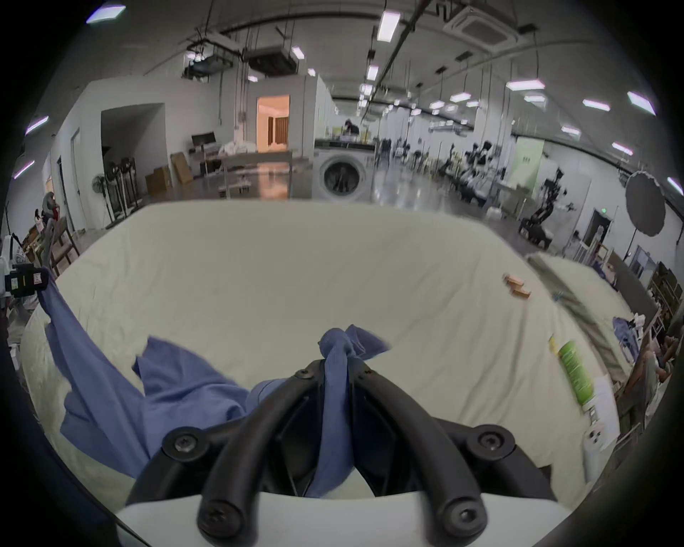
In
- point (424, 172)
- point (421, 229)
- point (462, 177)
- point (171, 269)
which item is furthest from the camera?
point (424, 172)

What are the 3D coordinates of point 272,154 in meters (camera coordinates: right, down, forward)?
(-0.672, -1.155, 1.670)

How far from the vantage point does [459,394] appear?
23.9cm

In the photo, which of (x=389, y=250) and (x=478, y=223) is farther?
(x=478, y=223)

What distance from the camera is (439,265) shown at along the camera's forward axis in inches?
20.19

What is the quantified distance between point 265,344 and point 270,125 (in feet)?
24.305

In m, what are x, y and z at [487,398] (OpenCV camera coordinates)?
(0.230, 0.198, 0.226)

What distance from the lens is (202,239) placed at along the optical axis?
1.730 ft

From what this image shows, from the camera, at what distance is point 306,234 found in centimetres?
58.6

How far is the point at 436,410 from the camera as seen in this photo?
0.223 m

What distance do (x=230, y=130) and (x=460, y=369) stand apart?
7.262 meters

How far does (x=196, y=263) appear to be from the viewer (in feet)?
1.419

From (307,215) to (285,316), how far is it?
46.4cm

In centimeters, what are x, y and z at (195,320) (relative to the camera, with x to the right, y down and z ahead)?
(-27.1, 8.6, 30.4)

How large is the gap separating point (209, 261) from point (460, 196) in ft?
16.423

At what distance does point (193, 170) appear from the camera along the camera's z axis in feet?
13.971

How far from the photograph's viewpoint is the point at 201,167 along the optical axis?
4.354m

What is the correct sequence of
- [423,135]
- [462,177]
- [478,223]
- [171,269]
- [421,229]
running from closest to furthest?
[171,269] < [421,229] < [478,223] < [462,177] < [423,135]

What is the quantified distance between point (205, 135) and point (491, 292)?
667.6 centimetres

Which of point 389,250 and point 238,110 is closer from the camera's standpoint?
point 389,250

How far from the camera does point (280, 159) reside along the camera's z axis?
1.752 m

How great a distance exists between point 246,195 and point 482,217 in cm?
427.4

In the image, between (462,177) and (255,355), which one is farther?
(462,177)
